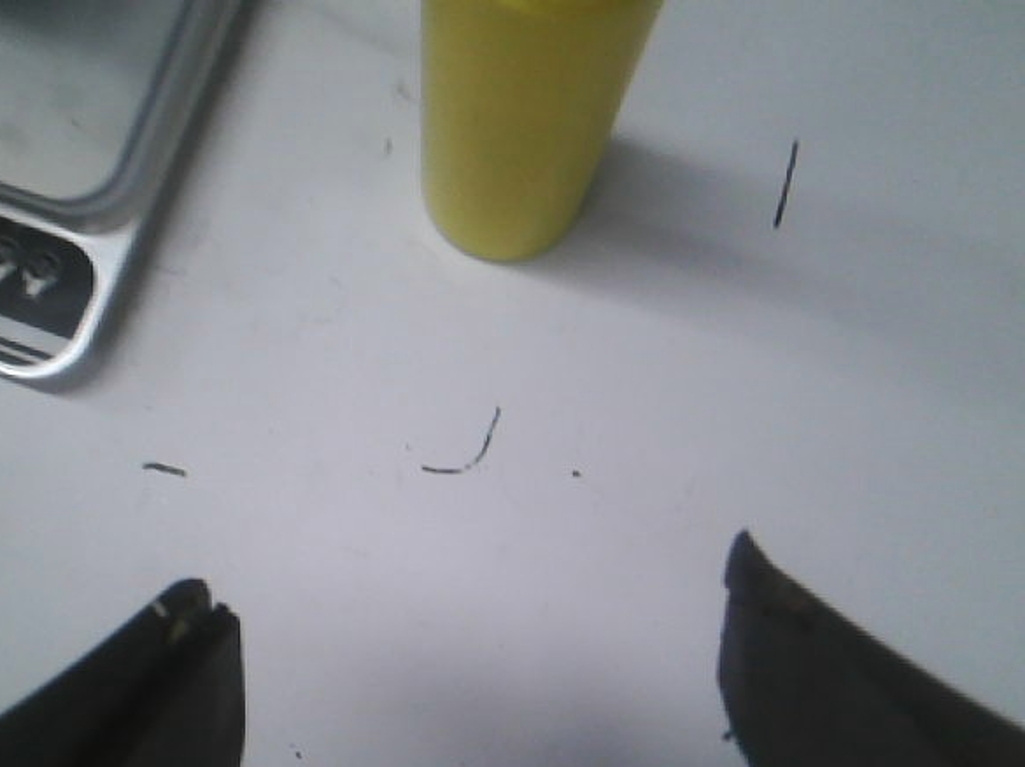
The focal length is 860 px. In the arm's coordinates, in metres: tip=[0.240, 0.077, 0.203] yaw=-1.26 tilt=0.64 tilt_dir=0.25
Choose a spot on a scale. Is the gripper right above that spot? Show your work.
Scale: pixel (49, 109)
Where the gripper would land: (455, 643)
Offset right in the picture ~ -0.135 m
Offset up in the picture ~ 0.179 m
Picture right, in the arm's axes = (cos(yaw), sin(yaw)) = (cos(-1.26), sin(-1.26)) = (0.306, -0.952)
Picture up, in the arm's axes = (-sin(yaw), cos(yaw)) = (0.952, 0.306)
Move = offset right * picture right + offset up * picture up = -0.135 * (0.306, -0.952) + 0.179 * (0.952, 0.306) = (0.129, 0.183) m
Goal = tip + move = (0.240, 0.077) + (0.129, 0.183) = (0.369, 0.260) m
Length of the move = sqrt(0.129**2 + 0.183**2) = 0.224 m
Lined up (within 0.02 m)? 0.224 >= 0.02, so no
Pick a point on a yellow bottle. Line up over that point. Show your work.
Yellow bottle: pixel (524, 77)
Where the gripper would land: (455, 643)
Offset right in the picture ~ 0.018 m
Offset up in the picture ~ 0.134 m
Picture right, in the arm's axes = (cos(yaw), sin(yaw)) = (cos(-1.26), sin(-1.26)) = (0.306, -0.952)
Picture up, in the arm's axes = (-sin(yaw), cos(yaw)) = (0.952, 0.306)
Move = offset right * picture right + offset up * picture up = 0.018 * (0.306, -0.952) + 0.134 * (0.952, 0.306) = (0.133, 0.024) m
Goal = tip + move = (0.240, 0.077) + (0.133, 0.024) = (0.373, 0.101) m
Length of the move = sqrt(0.133**2 + 0.024**2) = 0.135 m
Lined up before the move (within 0.02 m)? 0.135 >= 0.02, so no
